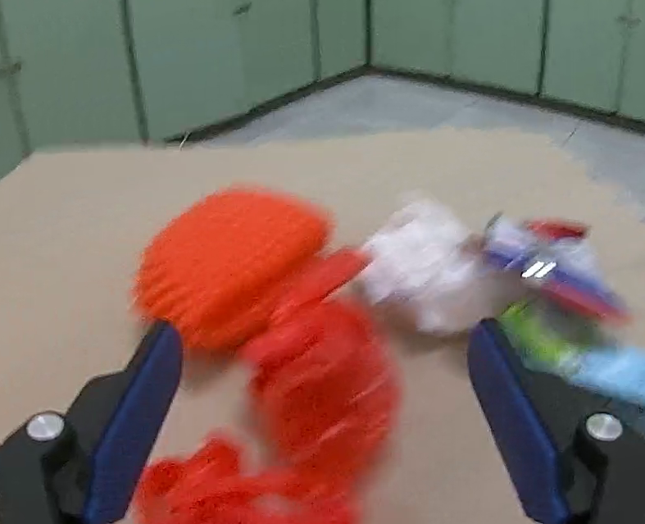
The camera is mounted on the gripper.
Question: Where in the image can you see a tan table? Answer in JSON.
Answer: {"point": [13, 289]}

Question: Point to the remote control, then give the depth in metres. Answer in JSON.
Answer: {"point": null, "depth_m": null}

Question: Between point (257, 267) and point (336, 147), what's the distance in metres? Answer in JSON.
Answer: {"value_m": 0.26}

